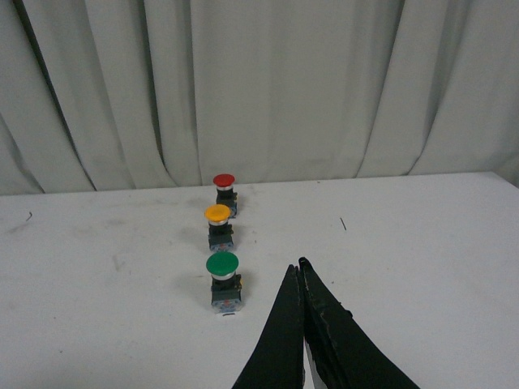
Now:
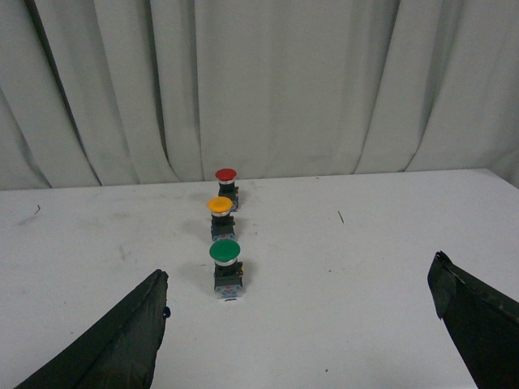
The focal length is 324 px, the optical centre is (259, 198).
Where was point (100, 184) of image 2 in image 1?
[95, 189]
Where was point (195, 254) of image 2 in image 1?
[192, 264]
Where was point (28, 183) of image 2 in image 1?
[20, 188]
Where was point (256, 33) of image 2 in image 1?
[255, 33]
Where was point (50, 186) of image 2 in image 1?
[43, 191]
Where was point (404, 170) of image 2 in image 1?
[407, 174]
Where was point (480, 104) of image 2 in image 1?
[487, 106]
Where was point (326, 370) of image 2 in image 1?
out of view
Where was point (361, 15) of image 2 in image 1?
[364, 15]
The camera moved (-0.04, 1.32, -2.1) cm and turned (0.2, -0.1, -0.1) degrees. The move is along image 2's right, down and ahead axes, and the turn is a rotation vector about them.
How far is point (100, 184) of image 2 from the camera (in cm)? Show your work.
In image 1: (95, 189)
Lens distortion: small
Without the rotation = (95, 189) rotated by (-0.2, 0.1, 0.1) degrees = (96, 190)
Parallax in y = 190 - 184 = 6 px, too small to triangulate
Depth by eye ≈ 70.8 cm
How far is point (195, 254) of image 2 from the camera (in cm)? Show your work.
In image 1: (192, 264)
Lens distortion: small
Without the rotation = (192, 264) rotated by (-0.2, 0.1, 0.1) degrees = (192, 265)
Parallax in y = 265 - 254 = 11 px
Pixels from centre = 265 - 198 = 67 px
Depth = (focal length × move down - pixels from centre × move ahead) / parallax = (324 × 1.32 - 67 × (-2.1)) / 11 = (427.68 - (-140.7)) / 11 = 568.38 / 11 = 51.7 cm
